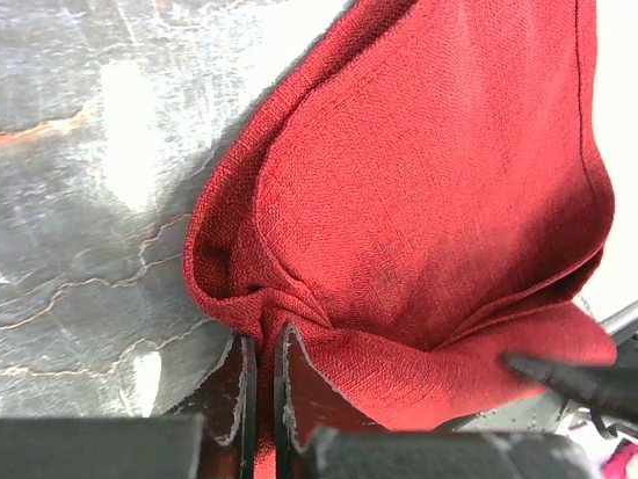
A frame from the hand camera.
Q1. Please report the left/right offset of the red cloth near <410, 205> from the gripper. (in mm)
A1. 53mm to the right

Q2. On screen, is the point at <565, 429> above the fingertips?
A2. no

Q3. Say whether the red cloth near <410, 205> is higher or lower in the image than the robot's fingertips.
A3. higher

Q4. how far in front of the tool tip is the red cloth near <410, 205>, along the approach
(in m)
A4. 0.050m

